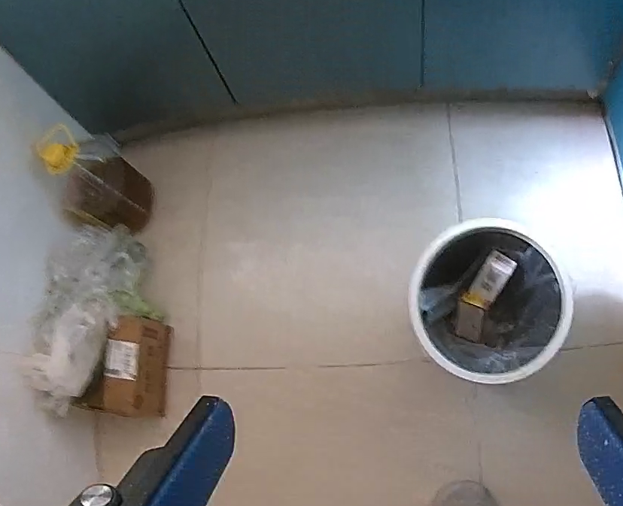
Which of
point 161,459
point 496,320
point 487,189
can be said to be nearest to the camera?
point 161,459

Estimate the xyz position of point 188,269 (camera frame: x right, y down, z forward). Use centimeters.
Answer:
(-28.0, 3.5, 101.1)

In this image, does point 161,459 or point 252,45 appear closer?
point 161,459

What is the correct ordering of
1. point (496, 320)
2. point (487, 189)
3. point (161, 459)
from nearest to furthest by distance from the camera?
point (161, 459)
point (496, 320)
point (487, 189)

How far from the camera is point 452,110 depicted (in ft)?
3.27

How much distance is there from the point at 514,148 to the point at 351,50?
429 mm

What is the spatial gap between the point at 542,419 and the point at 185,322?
77.2 cm

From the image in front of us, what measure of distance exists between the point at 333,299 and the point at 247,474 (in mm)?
407

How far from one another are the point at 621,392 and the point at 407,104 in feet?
2.63

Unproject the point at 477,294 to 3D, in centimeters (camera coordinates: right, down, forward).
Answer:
(28.1, 7.0, 74.0)

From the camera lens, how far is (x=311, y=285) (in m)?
0.94

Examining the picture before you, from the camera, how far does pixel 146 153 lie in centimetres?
113.4

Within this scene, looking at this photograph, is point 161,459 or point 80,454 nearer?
point 161,459

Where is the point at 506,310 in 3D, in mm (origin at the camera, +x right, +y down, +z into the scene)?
(332, 100, 729)

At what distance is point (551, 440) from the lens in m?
0.75

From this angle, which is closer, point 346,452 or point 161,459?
point 161,459

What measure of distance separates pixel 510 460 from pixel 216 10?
99.3 centimetres

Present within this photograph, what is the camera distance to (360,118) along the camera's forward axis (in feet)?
3.39

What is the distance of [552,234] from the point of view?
34.13 inches

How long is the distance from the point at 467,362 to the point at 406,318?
10.05 inches

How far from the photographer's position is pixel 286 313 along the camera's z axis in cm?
93.4

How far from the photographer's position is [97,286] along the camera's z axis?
33.53 inches

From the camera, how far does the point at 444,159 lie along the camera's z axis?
963 mm
